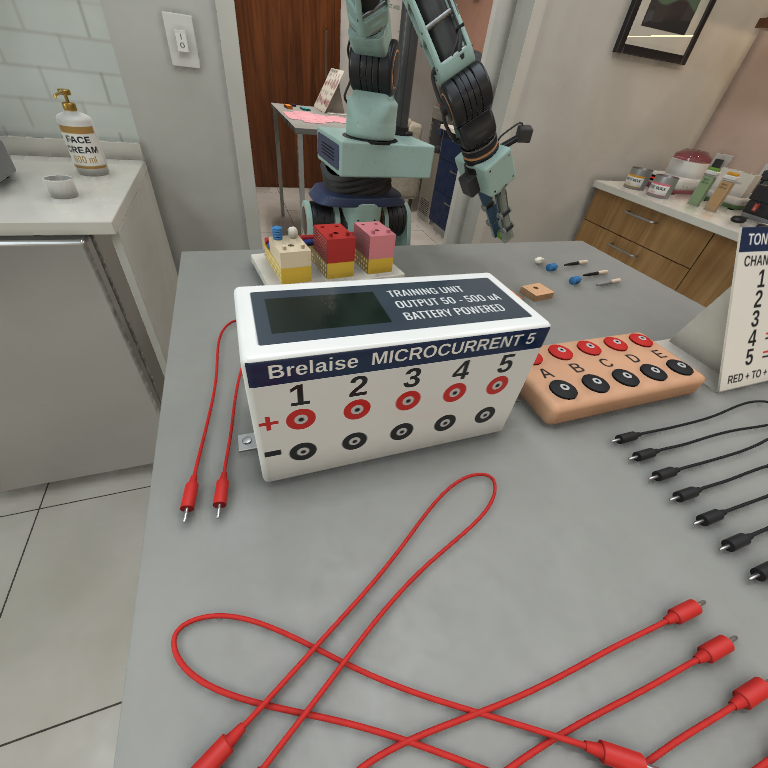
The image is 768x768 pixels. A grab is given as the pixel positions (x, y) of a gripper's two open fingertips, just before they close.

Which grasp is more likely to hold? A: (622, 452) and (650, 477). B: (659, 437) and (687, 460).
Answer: B

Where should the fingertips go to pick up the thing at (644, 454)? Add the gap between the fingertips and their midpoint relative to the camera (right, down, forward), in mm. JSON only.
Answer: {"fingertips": [[655, 443], [674, 458]], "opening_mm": 26, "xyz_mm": [358, 85, 462]}

